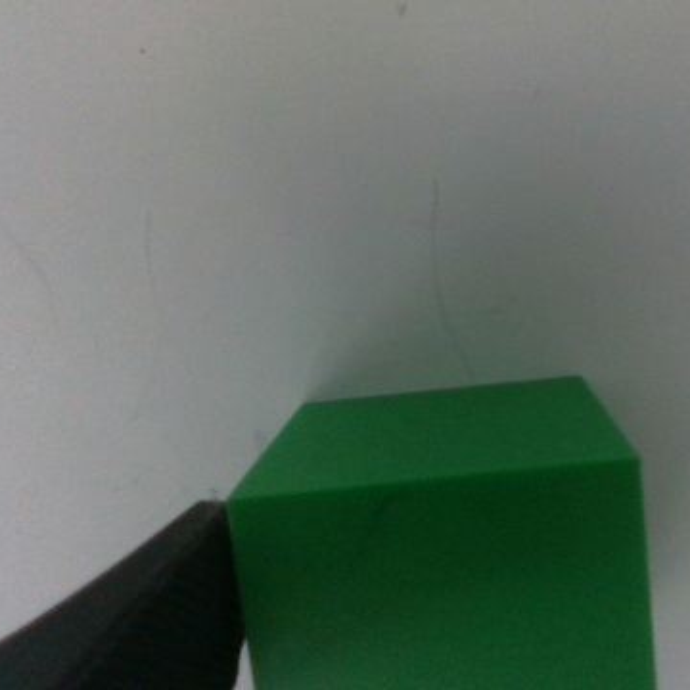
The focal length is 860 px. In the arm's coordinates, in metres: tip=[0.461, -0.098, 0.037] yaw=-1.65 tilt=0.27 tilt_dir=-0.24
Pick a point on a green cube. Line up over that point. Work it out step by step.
Green cube: pixel (443, 531)
Going straight down, the gripper lands at: (500, 583)
Error right in the image ≈ -0.009 m
Error up in the image ≈ 0.011 m
Image right, in the arm's axes = (cos(yaw), sin(yaw)) = (cos(-1.65), sin(-1.65)) = (-0.079, -0.997)
Image up, in the arm's axes = (-sin(yaw), cos(yaw)) = (0.997, -0.079)
Move = error right × image right + error up × image up = -0.009 × (-0.079, -0.997) + 0.011 × (0.997, -0.079) = (0.012, 0.008) m
Target = tip + move = (0.461, -0.098) + (0.012, 0.008) = (0.473, -0.090) m
Distance to move = √(0.012² + 0.008²) = 0.014 m
Lined up before moving (within 0.02 m)? 0.014 < 0.02, so yes
